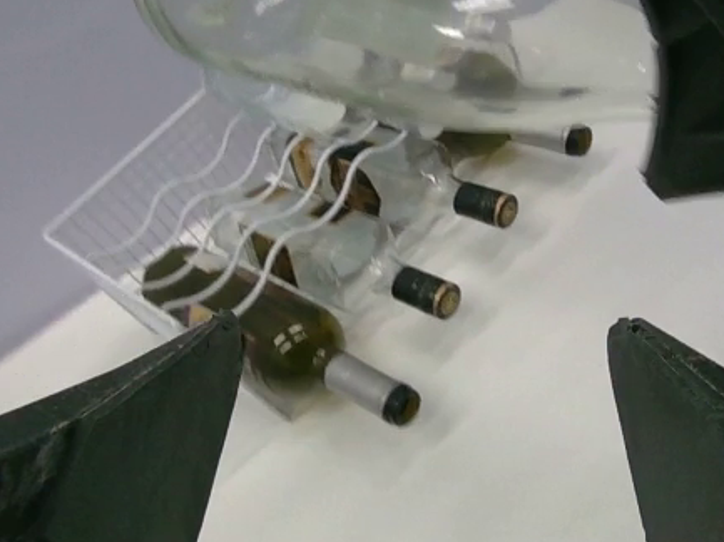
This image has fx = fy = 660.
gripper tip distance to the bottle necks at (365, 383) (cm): 31.1
